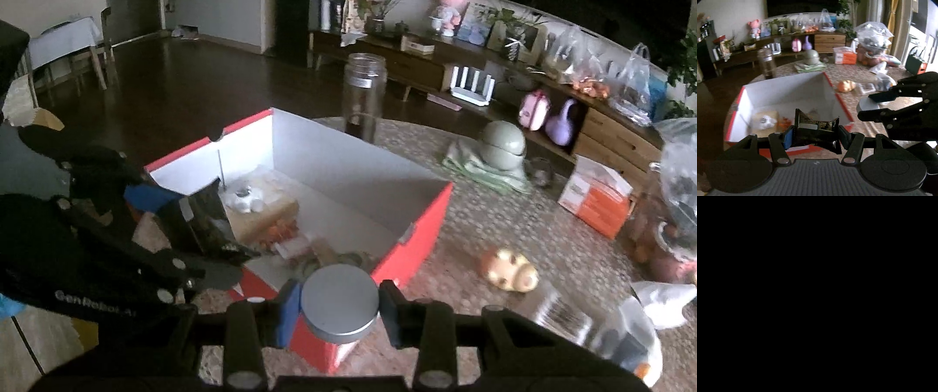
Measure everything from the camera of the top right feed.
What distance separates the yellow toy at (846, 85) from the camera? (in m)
0.422
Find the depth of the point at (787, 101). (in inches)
15.9
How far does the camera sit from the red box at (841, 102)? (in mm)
259
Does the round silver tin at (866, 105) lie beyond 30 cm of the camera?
no
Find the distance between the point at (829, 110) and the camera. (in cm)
36.4
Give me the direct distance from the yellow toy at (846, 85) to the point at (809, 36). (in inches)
60.4
